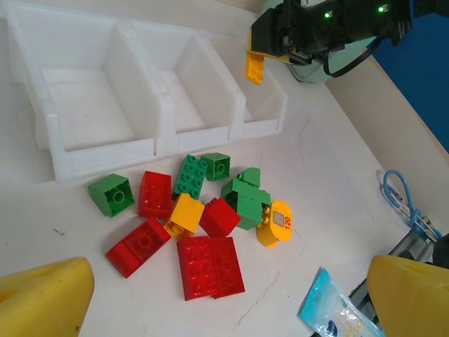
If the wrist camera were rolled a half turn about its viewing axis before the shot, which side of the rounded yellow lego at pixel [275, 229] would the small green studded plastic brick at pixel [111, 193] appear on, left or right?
right

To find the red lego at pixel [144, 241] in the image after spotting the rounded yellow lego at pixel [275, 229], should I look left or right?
left

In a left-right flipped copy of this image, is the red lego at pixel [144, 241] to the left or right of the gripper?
right

